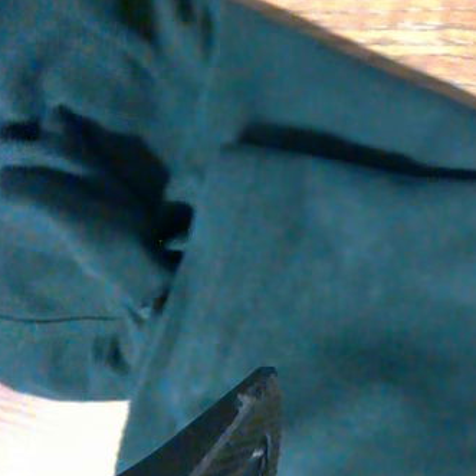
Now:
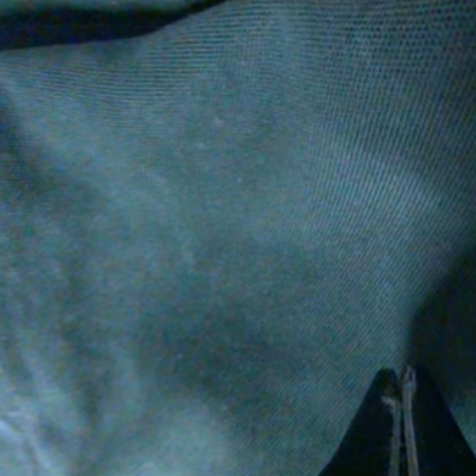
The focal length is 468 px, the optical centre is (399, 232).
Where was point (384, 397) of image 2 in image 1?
on the gripper
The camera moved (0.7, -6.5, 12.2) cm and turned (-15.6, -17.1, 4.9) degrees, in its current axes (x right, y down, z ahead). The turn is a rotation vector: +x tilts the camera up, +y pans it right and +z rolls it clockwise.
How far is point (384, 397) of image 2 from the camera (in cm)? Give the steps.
Same point in image 1: it moves with the camera, so can't triangulate
Estimated depth ≈ 7.7 cm
